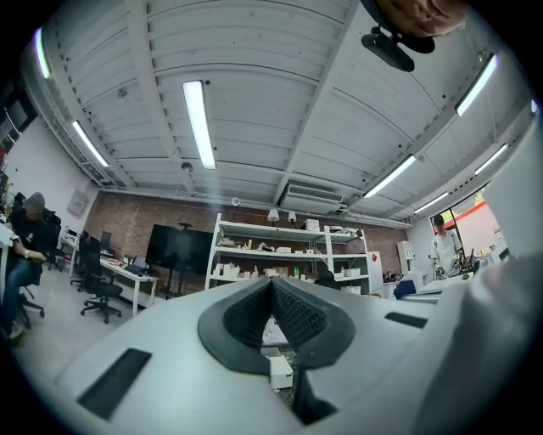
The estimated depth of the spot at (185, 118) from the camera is 4.3 ft.
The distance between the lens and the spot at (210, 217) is 8.5 ft.
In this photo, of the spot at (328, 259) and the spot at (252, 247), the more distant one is the spot at (252, 247).
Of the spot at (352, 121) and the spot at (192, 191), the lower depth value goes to the spot at (352, 121).
